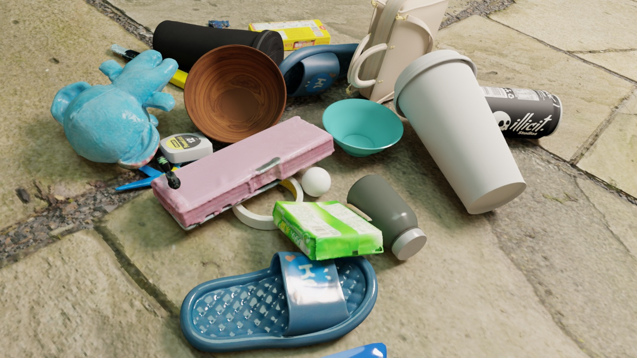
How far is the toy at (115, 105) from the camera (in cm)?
63.5
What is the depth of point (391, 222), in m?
0.542
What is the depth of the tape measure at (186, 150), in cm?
64.5
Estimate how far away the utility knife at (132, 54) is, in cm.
79.3
